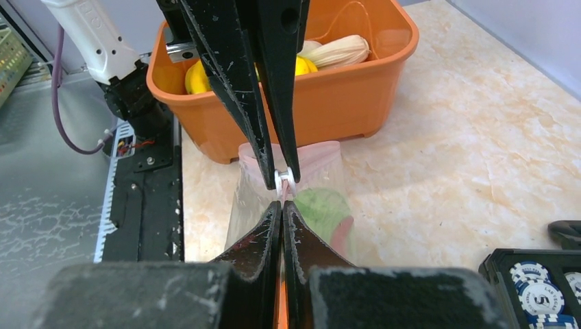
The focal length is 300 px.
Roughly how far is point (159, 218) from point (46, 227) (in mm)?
189

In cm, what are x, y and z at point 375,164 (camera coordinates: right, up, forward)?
(13.8, 0.4, 48.2)

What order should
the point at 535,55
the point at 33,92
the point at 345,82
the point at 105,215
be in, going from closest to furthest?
the point at 345,82 → the point at 105,215 → the point at 535,55 → the point at 33,92

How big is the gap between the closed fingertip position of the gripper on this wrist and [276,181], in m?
0.01

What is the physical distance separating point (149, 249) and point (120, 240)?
5.0cm

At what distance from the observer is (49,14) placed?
0.65 meters

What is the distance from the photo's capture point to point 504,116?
0.51 meters

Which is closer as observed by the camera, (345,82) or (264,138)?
(264,138)

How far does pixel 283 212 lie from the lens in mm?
128

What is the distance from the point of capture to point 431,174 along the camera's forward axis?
45.8 cm

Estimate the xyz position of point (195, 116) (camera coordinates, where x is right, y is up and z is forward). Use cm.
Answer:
(-13.0, 6.8, 40.4)

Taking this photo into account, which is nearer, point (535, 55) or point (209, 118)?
point (209, 118)

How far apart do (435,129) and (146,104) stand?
50.0cm

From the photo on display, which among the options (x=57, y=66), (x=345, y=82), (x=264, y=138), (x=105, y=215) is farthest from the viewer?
(x=105, y=215)

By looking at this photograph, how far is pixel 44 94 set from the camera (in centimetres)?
70.6

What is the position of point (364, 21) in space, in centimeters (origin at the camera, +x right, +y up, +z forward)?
(14.1, 27.5, 55.9)

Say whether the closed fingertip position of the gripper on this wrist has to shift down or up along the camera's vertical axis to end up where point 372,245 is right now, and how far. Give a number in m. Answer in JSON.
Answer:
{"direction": "down", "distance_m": 0.087}

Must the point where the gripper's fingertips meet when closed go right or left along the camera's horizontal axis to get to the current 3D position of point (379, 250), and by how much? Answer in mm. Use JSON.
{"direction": "right", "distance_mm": 124}

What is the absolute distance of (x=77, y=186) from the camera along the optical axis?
0.52 m

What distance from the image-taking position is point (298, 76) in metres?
0.37

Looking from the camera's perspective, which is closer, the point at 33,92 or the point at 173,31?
the point at 173,31

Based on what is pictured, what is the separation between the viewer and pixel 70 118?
0.64 meters

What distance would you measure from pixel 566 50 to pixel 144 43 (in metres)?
0.92

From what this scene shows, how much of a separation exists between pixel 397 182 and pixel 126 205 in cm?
43.5

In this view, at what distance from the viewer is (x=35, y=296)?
1.330 feet

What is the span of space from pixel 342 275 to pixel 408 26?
0.46 m

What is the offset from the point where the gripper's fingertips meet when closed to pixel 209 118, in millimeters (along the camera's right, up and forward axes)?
(-106, 87, 256)
